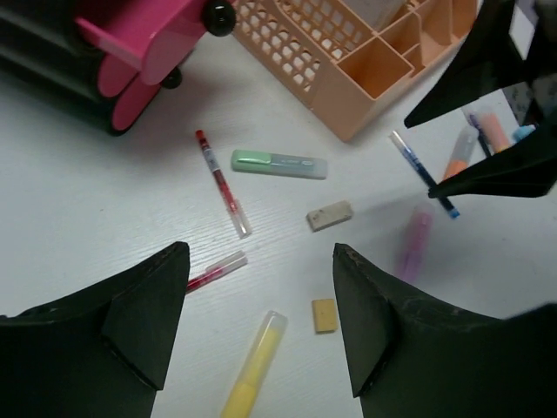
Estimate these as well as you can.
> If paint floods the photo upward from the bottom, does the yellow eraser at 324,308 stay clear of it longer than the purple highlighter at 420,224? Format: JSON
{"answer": "no"}
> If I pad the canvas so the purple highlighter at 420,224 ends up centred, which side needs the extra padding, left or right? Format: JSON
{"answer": "right"}
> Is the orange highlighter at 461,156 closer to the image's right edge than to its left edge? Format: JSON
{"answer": "yes"}
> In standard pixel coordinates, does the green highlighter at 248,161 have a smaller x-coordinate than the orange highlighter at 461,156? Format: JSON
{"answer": "yes"}
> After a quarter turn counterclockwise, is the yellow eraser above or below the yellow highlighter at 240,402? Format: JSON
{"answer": "above"}
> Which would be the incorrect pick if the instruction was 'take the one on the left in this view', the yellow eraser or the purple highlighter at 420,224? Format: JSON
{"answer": "the purple highlighter"}
